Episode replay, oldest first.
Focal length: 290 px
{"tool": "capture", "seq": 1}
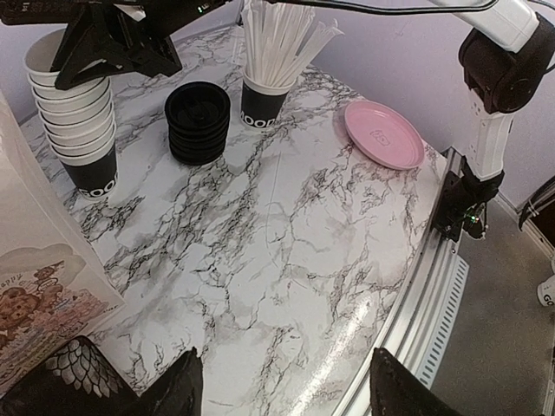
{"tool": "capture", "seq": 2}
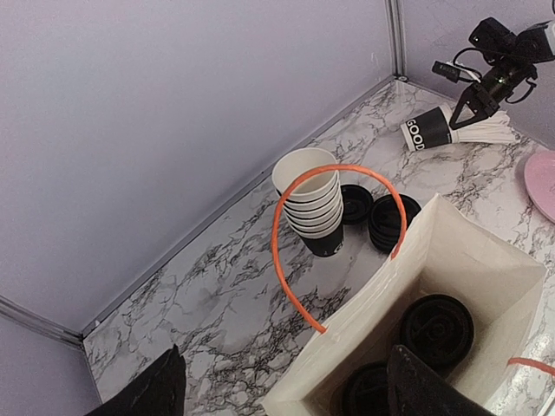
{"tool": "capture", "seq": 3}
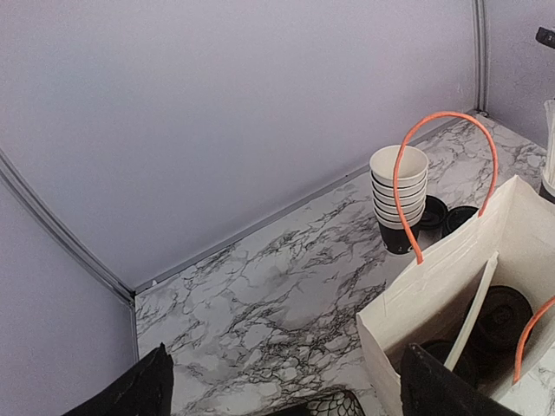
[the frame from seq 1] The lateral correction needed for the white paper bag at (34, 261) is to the left.
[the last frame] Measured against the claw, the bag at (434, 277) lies right.
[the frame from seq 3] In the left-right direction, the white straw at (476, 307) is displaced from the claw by 0.195 m right.
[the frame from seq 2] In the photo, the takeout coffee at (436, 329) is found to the right of the gripper.
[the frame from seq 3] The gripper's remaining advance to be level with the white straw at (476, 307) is 0.120 m.
